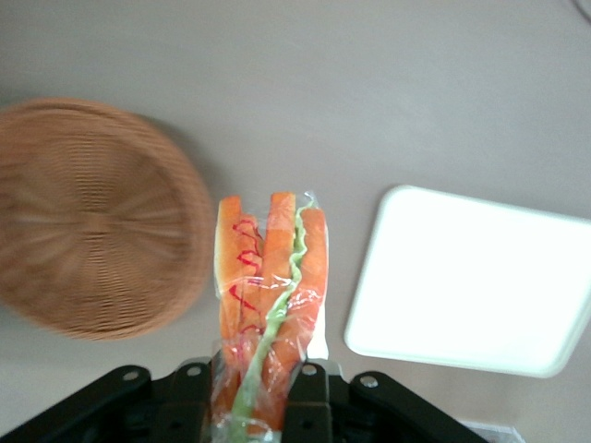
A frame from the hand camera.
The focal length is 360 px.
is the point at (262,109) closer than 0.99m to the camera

Yes

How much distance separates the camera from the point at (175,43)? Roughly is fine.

Approximately 41cm.

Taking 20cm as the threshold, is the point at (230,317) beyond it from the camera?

No

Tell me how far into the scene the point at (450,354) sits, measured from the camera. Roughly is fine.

Somewhere near 58cm.

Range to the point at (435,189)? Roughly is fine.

It's about 49cm away.

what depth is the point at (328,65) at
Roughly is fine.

Roughly 43cm from the viewpoint.

